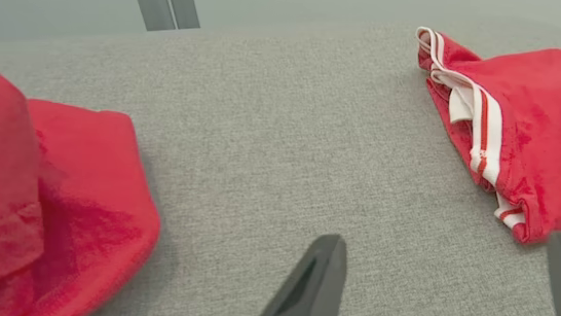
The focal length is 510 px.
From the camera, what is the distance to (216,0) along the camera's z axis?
31.06 inches

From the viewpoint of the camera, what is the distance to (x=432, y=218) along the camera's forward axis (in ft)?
0.82

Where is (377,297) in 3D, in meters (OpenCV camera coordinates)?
(0.041, 0.062, 0.218)

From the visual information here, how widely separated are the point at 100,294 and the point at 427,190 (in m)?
0.16

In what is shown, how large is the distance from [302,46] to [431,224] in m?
0.23

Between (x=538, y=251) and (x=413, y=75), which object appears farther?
(x=413, y=75)

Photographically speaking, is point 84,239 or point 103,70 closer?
point 84,239

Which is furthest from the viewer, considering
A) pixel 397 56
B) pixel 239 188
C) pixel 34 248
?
pixel 397 56

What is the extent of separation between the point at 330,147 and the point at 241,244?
87 millimetres

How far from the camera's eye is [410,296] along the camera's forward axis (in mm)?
215

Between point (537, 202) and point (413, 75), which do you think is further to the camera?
point (413, 75)

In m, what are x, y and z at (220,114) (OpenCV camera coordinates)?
(-0.036, -0.027, 0.345)

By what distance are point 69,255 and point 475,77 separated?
243 millimetres

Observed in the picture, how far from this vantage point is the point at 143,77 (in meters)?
0.40

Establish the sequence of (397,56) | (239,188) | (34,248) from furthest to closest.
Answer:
(397,56) > (239,188) > (34,248)

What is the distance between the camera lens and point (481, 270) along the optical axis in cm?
22.1

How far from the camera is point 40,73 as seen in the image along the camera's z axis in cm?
41.7

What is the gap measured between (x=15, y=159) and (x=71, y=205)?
0.03 meters

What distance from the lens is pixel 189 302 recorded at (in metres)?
0.23

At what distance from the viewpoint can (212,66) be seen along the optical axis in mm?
408

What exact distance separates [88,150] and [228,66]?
0.17m

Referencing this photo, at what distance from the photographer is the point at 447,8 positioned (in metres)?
0.79

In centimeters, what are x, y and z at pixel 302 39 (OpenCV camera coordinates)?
(2.0, -9.8, 44.2)
